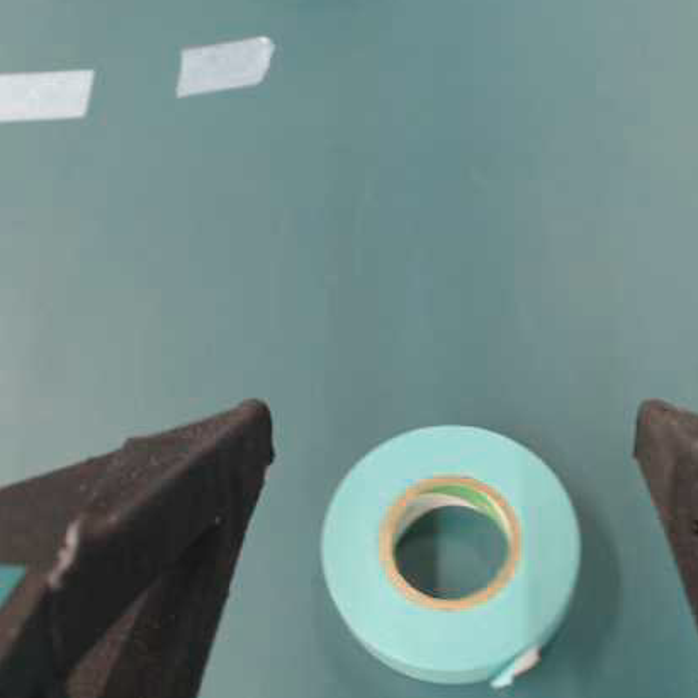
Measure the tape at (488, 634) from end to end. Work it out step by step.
True span: about 5.4 cm
Opposite edges: (445, 683), (454, 427)
Apparent span = sqrt((454 - 445)^2 + (683 - 427)^2) = 256 px
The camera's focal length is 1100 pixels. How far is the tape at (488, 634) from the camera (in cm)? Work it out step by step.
Depth = focal length * true span / apparent span = 1100 * 5.4 / 256 = 23.2 cm
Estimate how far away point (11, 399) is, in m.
0.266
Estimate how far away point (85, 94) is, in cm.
31.3
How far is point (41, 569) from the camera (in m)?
0.088
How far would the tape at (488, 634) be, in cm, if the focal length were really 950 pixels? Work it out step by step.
Depth = focal length * true span / apparent span = 950 * 5.4 / 256 = 20.0 cm
